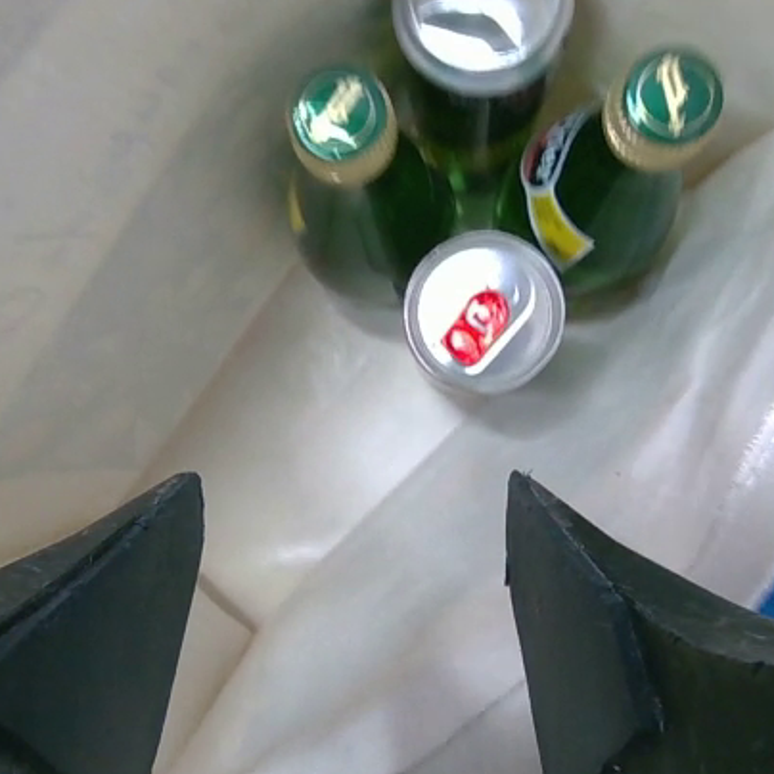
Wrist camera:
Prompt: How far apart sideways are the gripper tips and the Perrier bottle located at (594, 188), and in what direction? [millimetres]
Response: 73 mm right.

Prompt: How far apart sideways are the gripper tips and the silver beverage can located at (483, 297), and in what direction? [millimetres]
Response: 39 mm right.

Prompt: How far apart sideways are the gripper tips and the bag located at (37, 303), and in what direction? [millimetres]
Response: 94 mm left.

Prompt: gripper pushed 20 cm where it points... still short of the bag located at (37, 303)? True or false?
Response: False

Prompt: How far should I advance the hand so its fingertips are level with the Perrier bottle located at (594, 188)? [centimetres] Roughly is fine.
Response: That'd be 12 cm.

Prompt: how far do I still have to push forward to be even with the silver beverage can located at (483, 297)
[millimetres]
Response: Approximately 101 mm.

